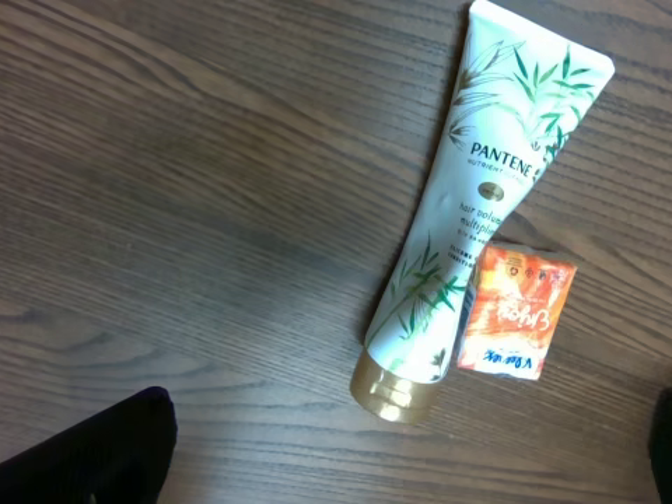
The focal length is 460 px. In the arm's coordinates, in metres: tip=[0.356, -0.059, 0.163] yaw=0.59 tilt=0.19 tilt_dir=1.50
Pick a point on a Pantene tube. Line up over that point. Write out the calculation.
Pantene tube: at (532, 77)
Where the gripper would land: (366, 222)
Error right in the image ≈ 0.077 m
Error up in the image ≈ 0.077 m
Image right, in the arm's axes = (cos(yaw), sin(yaw)) = (cos(0.59), sin(0.59)) = (0.831, 0.556)
Image up, in the arm's axes = (-sin(yaw), cos(yaw)) = (-0.556, 0.831)
Move = error right × image right + error up × image up = 0.077 × (0.831, 0.556) + 0.077 × (-0.556, 0.831) = (0.021, 0.107) m
New position = tip + move = (0.356, -0.059) + (0.021, 0.107) = (0.377, 0.048) m
Length of the move = √(0.021² + 0.107²) = 0.109 m
Lined up before the move (within 0.02 m)? 0.109 ≥ 0.02, so no
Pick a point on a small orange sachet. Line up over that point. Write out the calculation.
Small orange sachet: at (520, 280)
Where the gripper would land: (366, 222)
Error right in the image ≈ 0.081 m
Error up in the image ≈ -0.026 m
Image right, in the arm's axes = (cos(yaw), sin(yaw)) = (cos(0.59), sin(0.59)) = (0.831, 0.556)
Image up, in the arm's axes = (-sin(yaw), cos(yaw)) = (-0.556, 0.831)
Move = error right × image right + error up × image up = 0.081 × (0.831, 0.556) + (-0.026) × (-0.556, 0.831) = (0.082, 0.023) m
New position = tip + move = (0.356, -0.059) + (0.082, 0.023) = (0.438, -0.036) m
Length of the move = √(0.082² + 0.023²) = 0.085 m
Lined up before the move (within 0.02 m)? 0.085 ≥ 0.02, so no
